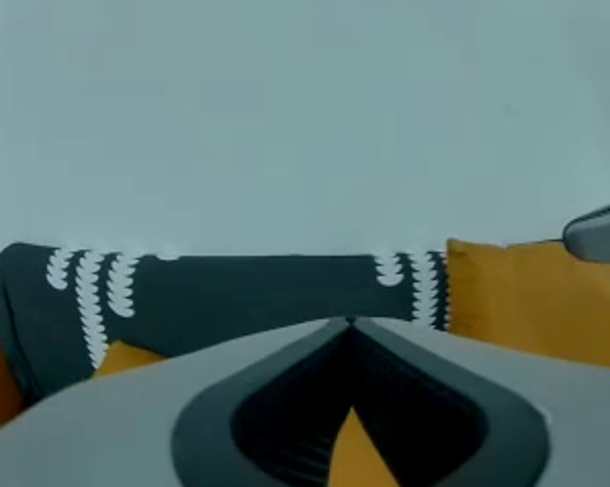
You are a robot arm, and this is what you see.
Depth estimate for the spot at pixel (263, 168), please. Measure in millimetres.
Approx. 531 mm.

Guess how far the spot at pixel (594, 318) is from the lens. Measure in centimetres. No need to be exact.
Approx. 44 cm.

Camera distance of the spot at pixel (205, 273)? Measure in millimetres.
Approx. 575 mm.

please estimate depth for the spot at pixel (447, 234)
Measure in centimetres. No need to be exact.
Approx. 61 cm.

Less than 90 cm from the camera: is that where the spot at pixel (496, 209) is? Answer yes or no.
Yes.

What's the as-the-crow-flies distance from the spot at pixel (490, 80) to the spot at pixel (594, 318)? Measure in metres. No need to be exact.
Approx. 0.51 m.

